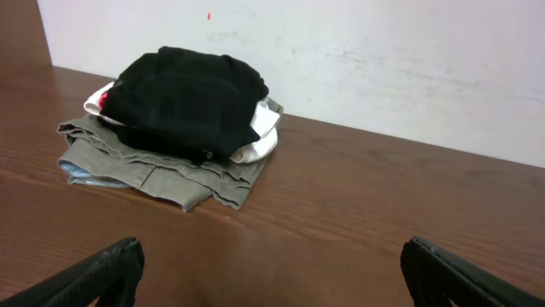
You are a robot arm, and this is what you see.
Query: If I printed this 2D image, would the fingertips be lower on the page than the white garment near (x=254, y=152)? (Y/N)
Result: Y
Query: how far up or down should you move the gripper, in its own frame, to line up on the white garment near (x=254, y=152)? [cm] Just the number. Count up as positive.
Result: -9.1
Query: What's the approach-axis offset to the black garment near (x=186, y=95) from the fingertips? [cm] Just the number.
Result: 27.5
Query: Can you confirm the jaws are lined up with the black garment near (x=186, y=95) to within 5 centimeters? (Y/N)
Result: N
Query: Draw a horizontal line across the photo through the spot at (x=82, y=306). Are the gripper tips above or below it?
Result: above
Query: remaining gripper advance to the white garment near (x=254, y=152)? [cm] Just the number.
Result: 26.8
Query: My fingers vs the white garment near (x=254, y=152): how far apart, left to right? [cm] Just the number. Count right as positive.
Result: -2.9
